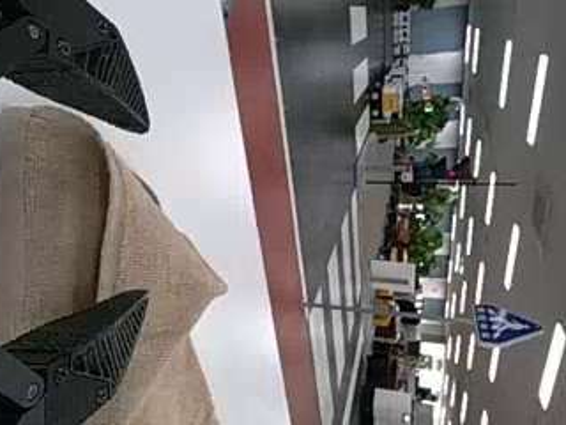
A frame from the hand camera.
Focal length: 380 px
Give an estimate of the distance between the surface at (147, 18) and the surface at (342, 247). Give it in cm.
Roughly 542.3 cm.

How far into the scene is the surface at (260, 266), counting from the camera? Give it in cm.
Roughly 58.2 cm.

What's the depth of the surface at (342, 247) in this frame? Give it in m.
Roughly 5.631 m.

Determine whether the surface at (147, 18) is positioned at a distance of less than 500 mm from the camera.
Yes.

